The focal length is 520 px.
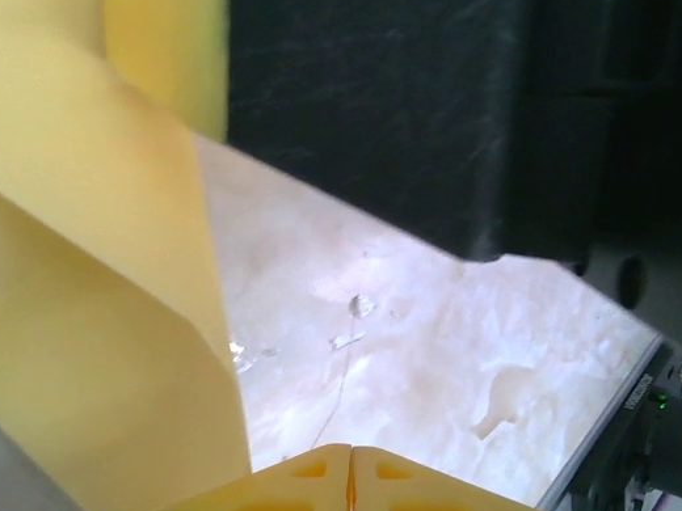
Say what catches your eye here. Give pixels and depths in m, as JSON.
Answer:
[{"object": "paper", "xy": [84, 332], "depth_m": 0.090}]

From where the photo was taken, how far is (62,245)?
0.09m

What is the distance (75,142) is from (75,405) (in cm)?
4.6

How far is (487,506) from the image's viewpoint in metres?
0.07

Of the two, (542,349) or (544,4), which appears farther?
(542,349)

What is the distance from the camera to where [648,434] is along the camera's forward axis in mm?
305

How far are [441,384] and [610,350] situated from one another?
0.17 metres

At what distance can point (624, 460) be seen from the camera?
298 millimetres

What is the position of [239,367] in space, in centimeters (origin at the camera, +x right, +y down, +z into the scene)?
(-2.2, 2.5, 11.4)

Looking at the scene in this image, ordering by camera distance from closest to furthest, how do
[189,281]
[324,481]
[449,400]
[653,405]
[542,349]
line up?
[324,481] → [189,281] → [449,400] → [542,349] → [653,405]

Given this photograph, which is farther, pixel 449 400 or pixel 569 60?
pixel 449 400

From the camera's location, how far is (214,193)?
106 mm

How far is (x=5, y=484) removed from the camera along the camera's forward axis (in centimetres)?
8.4

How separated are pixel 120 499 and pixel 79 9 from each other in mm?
87

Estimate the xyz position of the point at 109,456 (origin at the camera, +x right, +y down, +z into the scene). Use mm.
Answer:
(-43, 38, 95)

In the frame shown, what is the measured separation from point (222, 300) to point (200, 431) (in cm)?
2.8

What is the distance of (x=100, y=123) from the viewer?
89mm

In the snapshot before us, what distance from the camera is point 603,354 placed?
11.18 inches
